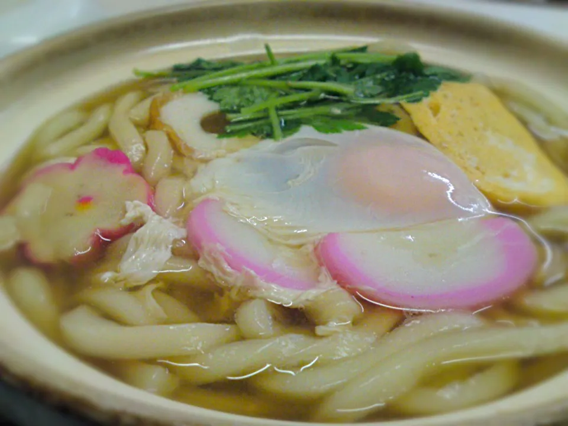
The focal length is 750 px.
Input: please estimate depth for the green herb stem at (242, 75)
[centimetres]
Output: 25.6 cm
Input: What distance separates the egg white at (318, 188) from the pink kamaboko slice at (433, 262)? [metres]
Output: 0.040 m
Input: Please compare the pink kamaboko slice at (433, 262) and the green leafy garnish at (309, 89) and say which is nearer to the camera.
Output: The pink kamaboko slice
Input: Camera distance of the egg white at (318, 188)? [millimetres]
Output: 215 mm
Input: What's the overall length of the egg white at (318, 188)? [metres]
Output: 0.085 m
